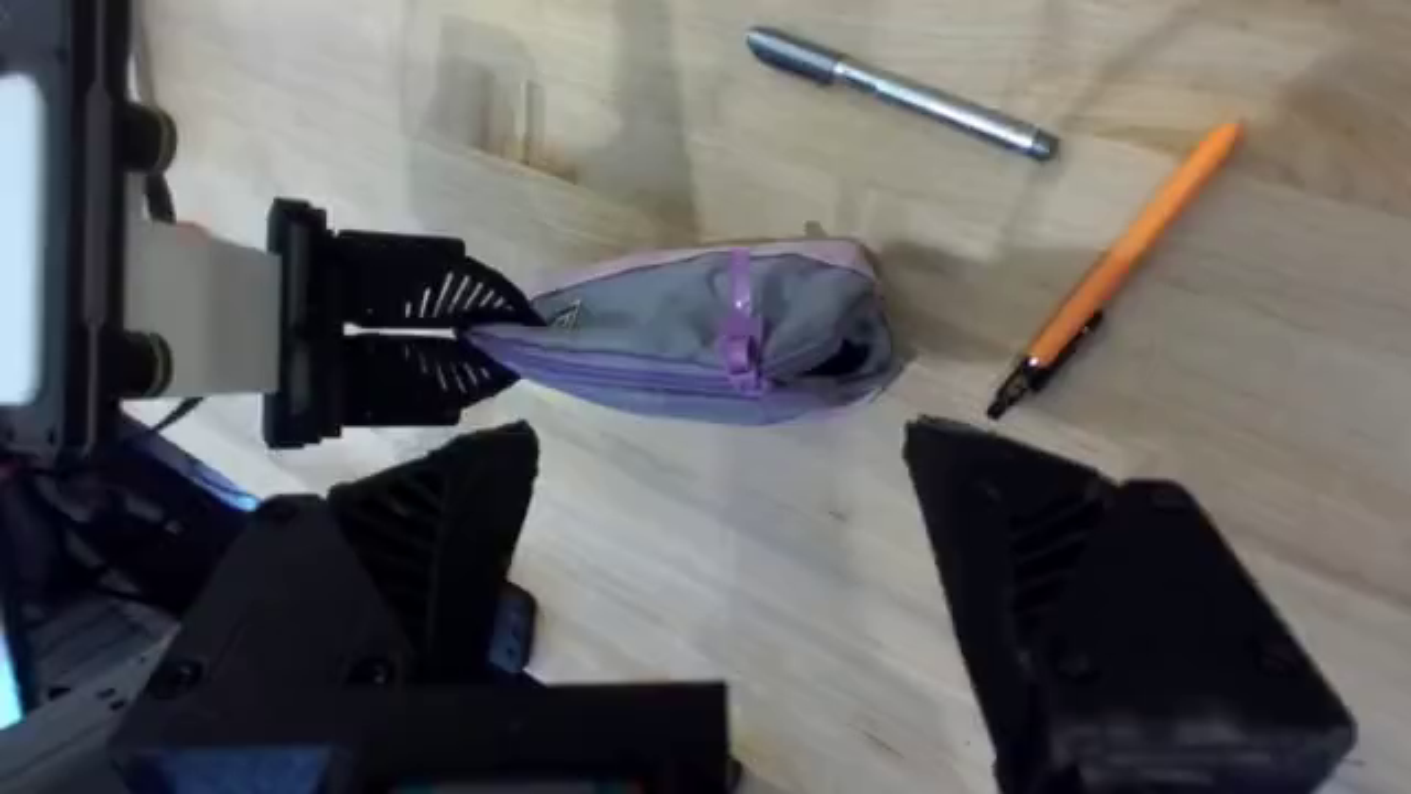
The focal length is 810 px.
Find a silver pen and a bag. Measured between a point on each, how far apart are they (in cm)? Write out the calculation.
Silver pen: at (896, 93), depth ≈ 34.2 cm
Bag: at (660, 351), depth ≈ 33.3 cm
Offset in the image plane ≈ 14.8 cm
Depth offset = 34.2 - 33.3 = 0.9 cm
Distance = sqrt(offset in the image plane^2 + depth offset^2) = sqrt(14.8^2 + 0.9^2) = 14.8 cm
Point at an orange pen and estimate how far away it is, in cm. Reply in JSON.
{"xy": [1114, 263], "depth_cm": 32.1}
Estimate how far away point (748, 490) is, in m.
0.450
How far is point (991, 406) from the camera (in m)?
0.364
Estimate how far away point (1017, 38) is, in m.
0.321
